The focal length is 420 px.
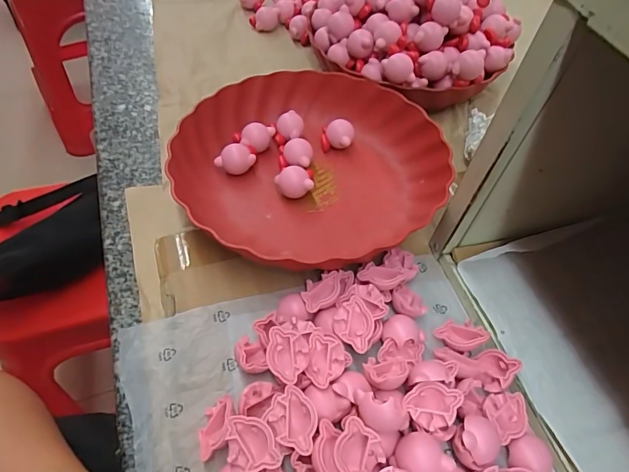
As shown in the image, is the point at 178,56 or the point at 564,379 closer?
the point at 564,379

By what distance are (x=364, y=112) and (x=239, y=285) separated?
240mm

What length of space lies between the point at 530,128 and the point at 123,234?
32.4cm

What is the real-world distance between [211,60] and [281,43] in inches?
4.05

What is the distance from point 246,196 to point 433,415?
246mm

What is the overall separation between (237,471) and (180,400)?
0.064 metres

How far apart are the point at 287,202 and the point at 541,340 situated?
23.5 cm

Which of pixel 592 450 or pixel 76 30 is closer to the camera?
pixel 592 450

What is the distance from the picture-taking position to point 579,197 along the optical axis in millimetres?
364

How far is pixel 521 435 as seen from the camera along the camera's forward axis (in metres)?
0.273

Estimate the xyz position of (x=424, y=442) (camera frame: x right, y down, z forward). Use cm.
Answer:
(6.5, 12.1, 24.6)

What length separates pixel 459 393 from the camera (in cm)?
26.6

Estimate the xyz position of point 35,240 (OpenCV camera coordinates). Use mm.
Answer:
(-376, 6, 563)

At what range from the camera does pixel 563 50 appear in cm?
20.4

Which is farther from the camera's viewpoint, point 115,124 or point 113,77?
point 113,77

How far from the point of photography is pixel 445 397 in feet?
0.877

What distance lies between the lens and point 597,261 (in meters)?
0.349

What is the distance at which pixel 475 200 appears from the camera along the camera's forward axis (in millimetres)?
297

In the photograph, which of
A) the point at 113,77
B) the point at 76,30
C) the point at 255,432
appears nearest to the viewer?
the point at 255,432

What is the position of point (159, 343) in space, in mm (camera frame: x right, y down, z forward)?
(-111, 77, 300)

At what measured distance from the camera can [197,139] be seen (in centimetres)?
39.8

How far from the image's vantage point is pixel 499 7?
49.7 centimetres

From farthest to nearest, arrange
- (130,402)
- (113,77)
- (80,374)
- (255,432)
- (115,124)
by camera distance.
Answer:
1. (80,374)
2. (113,77)
3. (115,124)
4. (130,402)
5. (255,432)
